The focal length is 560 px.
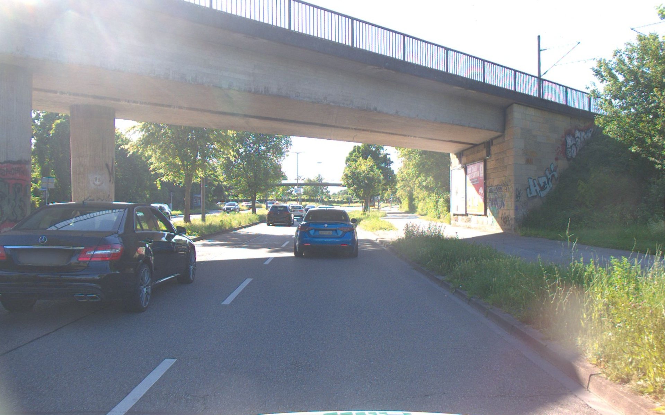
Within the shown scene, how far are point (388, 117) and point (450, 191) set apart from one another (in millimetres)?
16650

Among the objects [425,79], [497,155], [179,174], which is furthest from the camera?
[179,174]

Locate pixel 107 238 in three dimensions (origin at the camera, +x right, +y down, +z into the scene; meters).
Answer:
(-2.66, 0.37, 6.44)

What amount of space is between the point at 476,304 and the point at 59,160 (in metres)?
56.2

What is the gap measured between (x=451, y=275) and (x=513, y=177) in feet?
48.5

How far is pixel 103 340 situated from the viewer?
618 cm

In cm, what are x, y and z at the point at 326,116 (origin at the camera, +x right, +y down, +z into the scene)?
(-44, -310, 2071)

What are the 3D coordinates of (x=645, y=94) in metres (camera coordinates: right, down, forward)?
(11.71, -3.98, 21.27)

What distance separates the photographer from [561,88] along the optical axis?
27242 mm

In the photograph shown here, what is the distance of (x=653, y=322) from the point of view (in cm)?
487

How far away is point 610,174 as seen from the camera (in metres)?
24.4

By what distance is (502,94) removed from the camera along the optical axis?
76.2 ft

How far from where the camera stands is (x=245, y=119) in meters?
21.1

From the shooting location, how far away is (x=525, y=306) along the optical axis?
7.21m

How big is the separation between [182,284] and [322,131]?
1591 centimetres

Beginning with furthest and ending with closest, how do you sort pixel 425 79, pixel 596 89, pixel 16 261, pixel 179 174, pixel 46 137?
pixel 46 137
pixel 179 174
pixel 596 89
pixel 425 79
pixel 16 261

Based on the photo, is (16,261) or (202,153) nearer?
(16,261)

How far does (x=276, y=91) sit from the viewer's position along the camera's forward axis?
16.7m

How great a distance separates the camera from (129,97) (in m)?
16.6

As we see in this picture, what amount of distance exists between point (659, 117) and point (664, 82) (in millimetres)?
1274

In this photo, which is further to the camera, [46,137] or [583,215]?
[46,137]

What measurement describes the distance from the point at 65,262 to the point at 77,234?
0.56 m

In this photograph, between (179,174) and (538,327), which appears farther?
(179,174)
